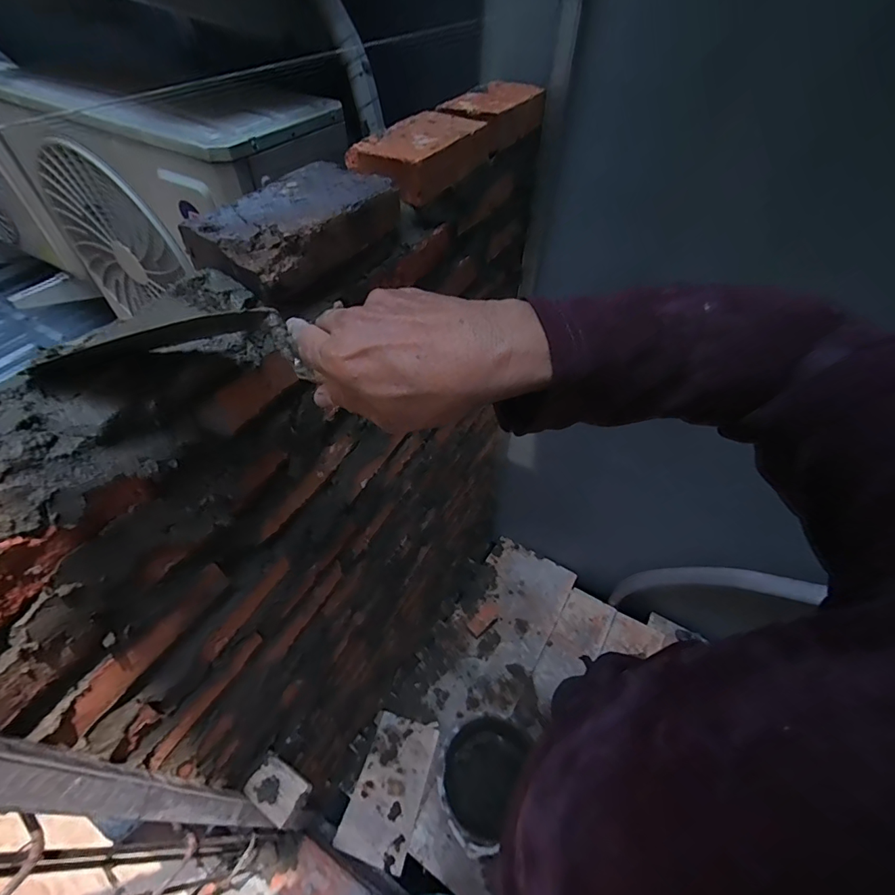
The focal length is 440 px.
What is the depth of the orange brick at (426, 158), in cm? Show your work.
Endpoints: (346, 166), (487, 124)
Physical size ~ 18.0 cm
Size in pixels = sqrt((487 - 346)**2 + (166 - 124)**2) = 147 px
Distance = focal length * physical size / size in pixels = 440 * 18.0 / 147 = 53.9 cm
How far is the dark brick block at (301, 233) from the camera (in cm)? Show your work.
Endpoints: (196, 269), (392, 182)
Physical size ~ 20.0 cm
Size in pixels = sqrt((392 - 196)**2 + (269 - 182)**2) = 214 px
Distance = focal length * physical size / size in pixels = 440 * 20.0 / 214 = 41.1 cm
